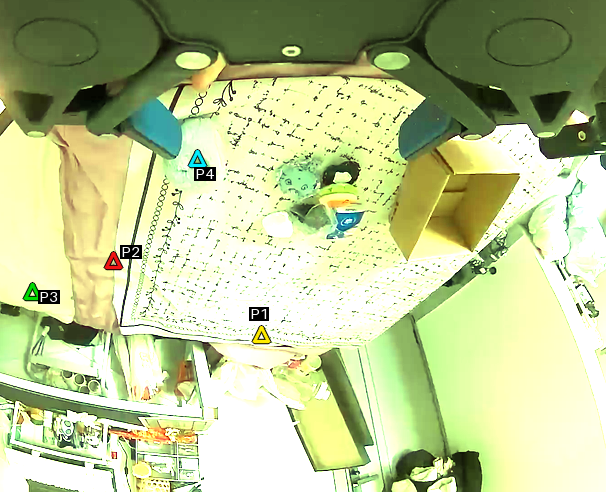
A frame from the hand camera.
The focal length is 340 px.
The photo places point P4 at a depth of 36 centimeters.
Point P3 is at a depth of 59 centimeters.
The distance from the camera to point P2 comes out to 56 centimeters.
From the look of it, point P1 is 87 centimeters from the camera.
